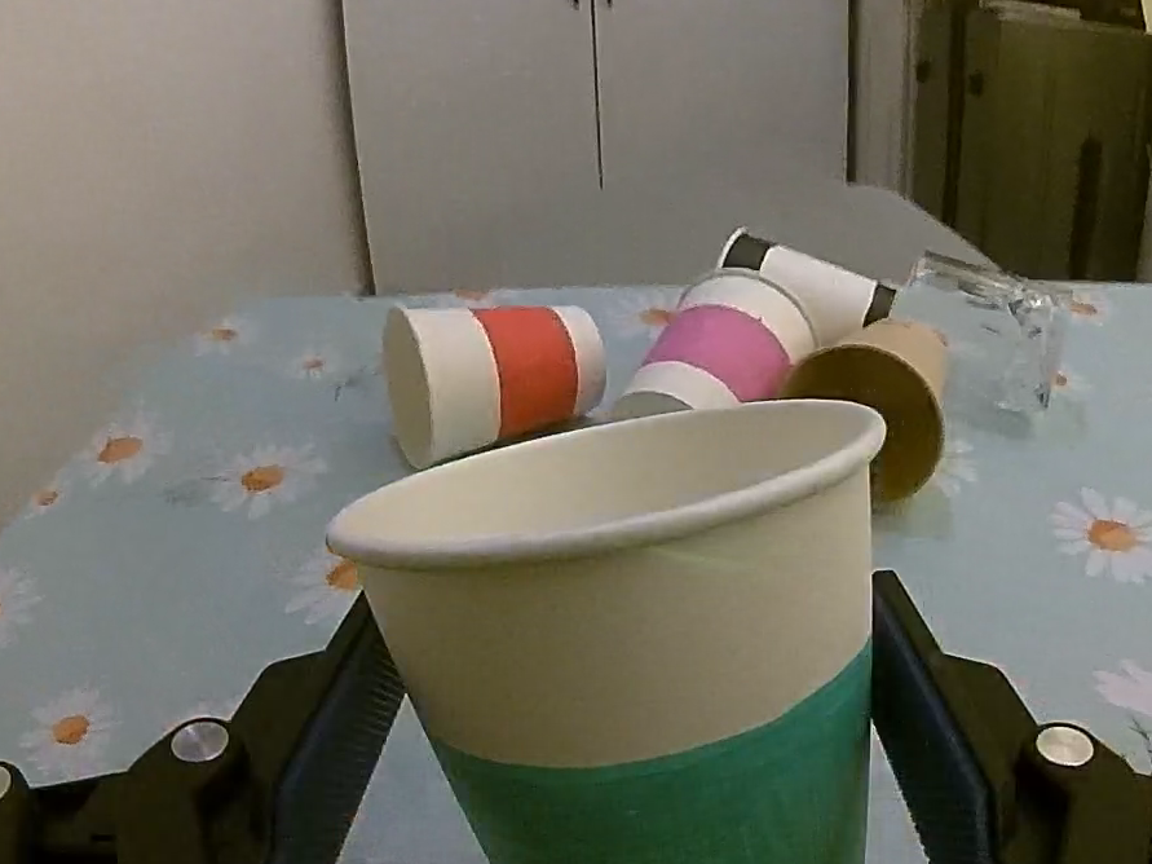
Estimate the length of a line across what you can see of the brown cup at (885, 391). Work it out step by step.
True size ≈ 6.0 cm
Opposite edges: (844, 340), (940, 457)
Size in the image = √((940 - 844)² + (457 - 340)²) = 151 px
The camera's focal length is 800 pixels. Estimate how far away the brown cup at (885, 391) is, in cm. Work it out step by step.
Distance = focal length · true size / size in the image = 800 · 6.0 / 151 = 31.8 cm
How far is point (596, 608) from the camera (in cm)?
7.3
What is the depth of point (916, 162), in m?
1.289
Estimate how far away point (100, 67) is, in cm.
72.4
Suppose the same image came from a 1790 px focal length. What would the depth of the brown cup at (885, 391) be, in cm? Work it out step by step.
Distance = focal length · true size / size in the image = 1790 · 6.0 / 151 = 71.1 cm
